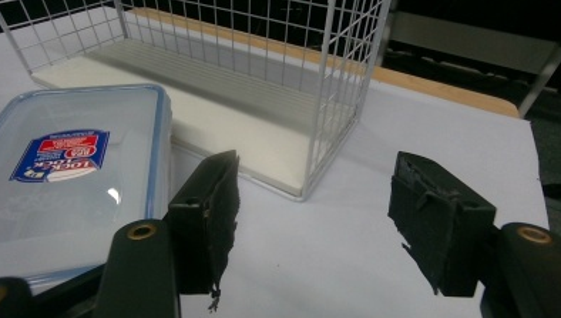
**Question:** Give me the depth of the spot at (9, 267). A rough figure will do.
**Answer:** 6 in.

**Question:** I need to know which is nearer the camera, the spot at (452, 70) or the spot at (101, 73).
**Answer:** The spot at (101, 73).

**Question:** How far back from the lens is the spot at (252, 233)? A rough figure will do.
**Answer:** 10 in.

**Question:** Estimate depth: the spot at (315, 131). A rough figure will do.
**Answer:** 9 in.

